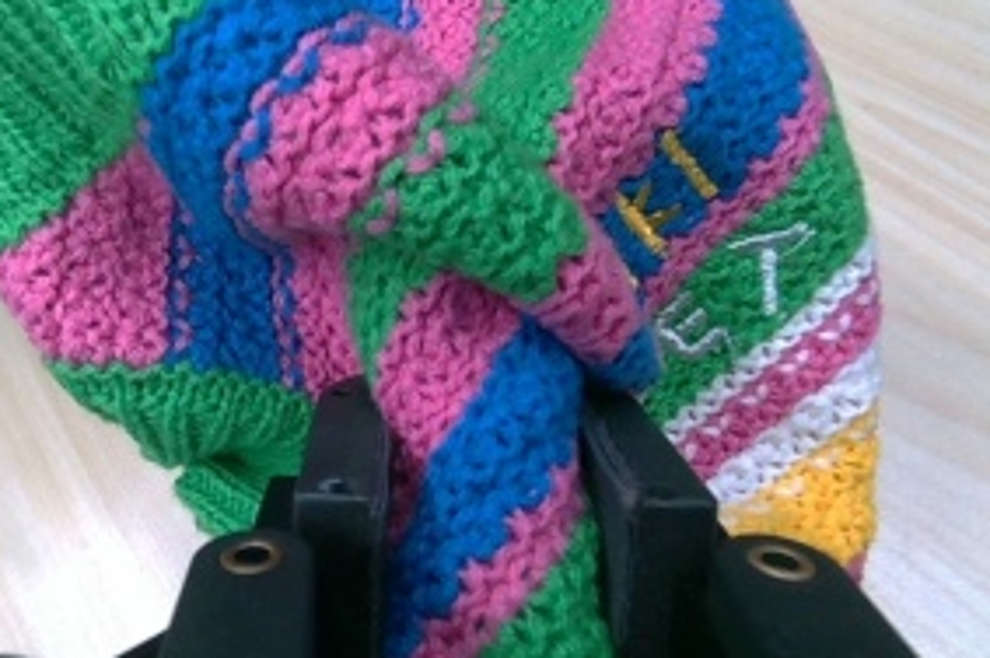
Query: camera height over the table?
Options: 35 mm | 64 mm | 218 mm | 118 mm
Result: 218 mm
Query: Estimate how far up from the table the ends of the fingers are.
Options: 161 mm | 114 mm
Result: 114 mm
